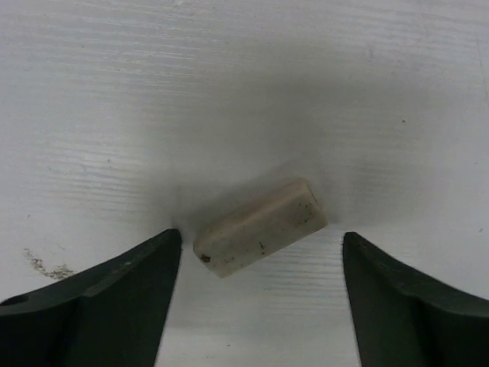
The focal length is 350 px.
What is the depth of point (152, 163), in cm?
13.1
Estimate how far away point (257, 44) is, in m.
0.115
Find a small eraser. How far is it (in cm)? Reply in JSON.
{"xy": [269, 223], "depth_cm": 13.7}
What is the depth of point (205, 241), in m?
0.140
